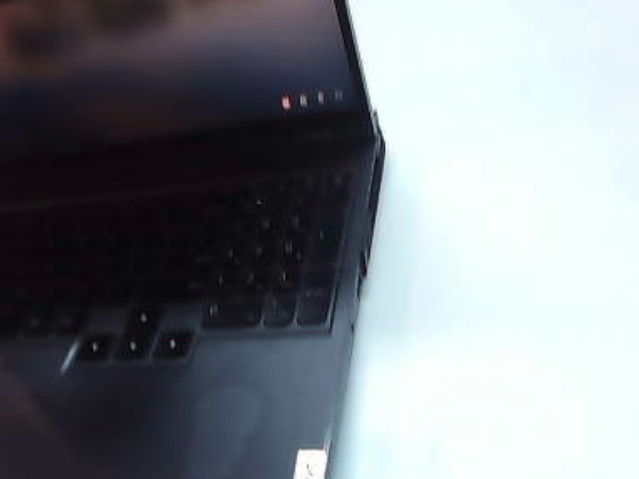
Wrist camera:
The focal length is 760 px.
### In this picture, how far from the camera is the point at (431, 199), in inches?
15.8 inches

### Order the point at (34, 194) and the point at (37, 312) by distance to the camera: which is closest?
the point at (37, 312)

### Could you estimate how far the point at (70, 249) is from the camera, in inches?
16.5 inches

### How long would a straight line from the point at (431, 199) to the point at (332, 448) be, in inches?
6.3 inches

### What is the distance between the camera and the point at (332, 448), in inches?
11.2 inches

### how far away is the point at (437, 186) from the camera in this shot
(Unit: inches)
16.0 inches

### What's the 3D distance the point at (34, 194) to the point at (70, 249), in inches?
2.8 inches

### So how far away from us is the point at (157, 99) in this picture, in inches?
16.7 inches

